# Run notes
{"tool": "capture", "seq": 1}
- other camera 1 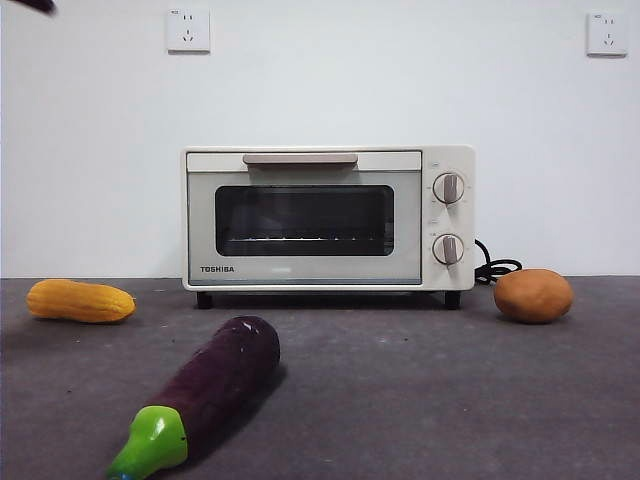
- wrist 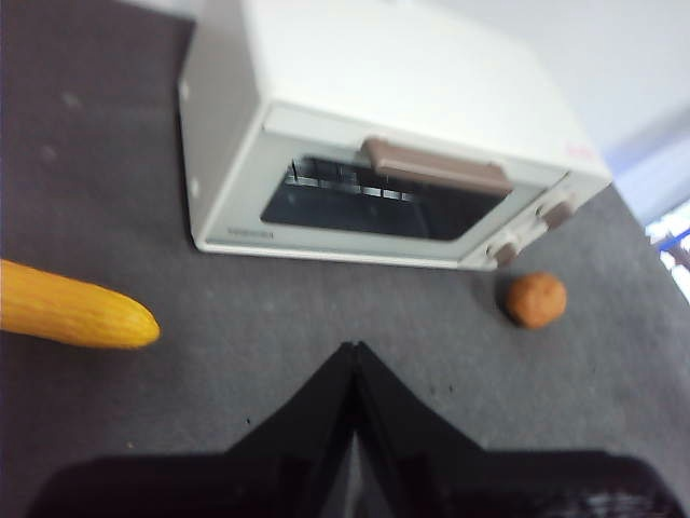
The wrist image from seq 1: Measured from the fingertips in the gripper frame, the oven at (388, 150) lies 2.4 cm to the right, 2.2 cm up and 24.6 cm forward.
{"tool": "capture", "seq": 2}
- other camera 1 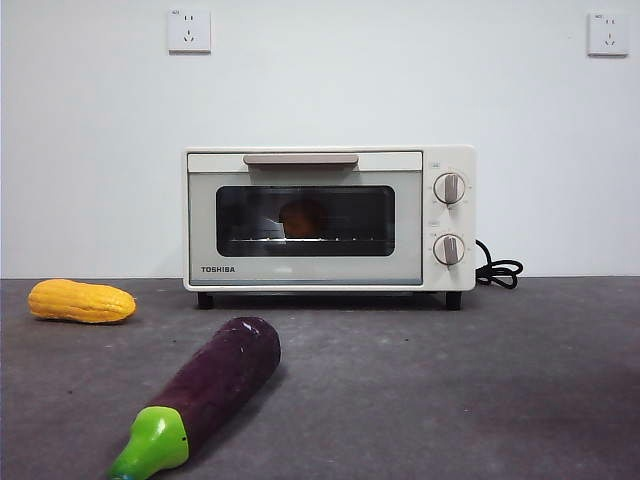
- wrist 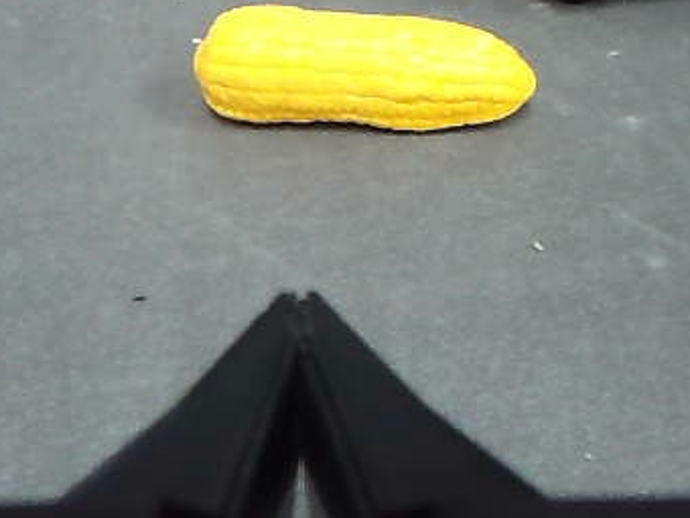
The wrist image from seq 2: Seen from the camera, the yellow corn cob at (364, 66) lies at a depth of 35.5 cm.
